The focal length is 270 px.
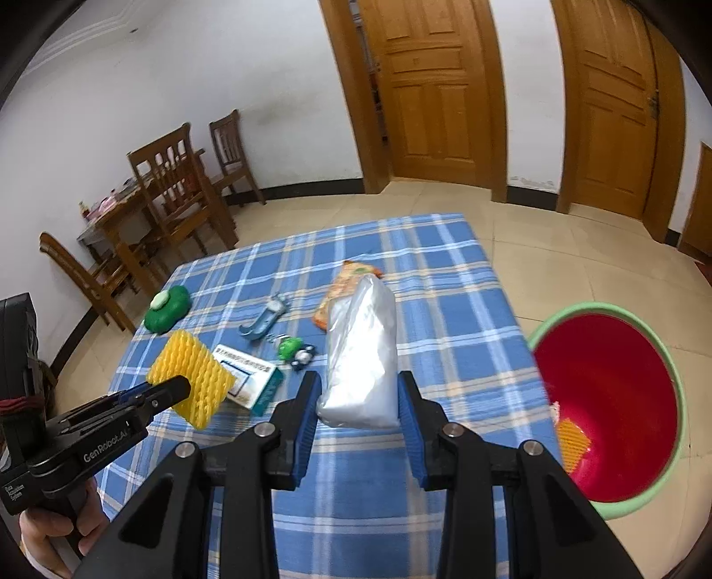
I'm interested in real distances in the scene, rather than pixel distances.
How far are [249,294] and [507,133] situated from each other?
5.340ft

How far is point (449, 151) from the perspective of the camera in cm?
163.2

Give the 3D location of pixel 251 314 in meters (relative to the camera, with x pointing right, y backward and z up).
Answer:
(-0.134, -0.330, -0.006)

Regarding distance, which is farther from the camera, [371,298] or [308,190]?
[308,190]

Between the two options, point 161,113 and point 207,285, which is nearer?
point 207,285

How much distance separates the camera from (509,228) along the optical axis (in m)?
1.287

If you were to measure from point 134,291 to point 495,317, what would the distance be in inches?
97.53

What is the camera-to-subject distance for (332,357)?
0.120m

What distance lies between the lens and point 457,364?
8.78 inches

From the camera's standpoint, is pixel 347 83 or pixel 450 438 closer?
pixel 450 438

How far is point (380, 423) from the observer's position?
10.6cm

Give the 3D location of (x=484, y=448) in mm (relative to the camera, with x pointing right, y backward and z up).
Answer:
(37, -65, -40)

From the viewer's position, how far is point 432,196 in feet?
5.506

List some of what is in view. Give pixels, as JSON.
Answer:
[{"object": "red bin", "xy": [614, 405]}, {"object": "snack packet", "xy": [338, 290]}]

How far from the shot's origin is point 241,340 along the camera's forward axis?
0.301 meters

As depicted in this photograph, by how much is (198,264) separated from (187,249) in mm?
1888

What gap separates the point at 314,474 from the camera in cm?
18.2

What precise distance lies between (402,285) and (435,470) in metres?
0.255
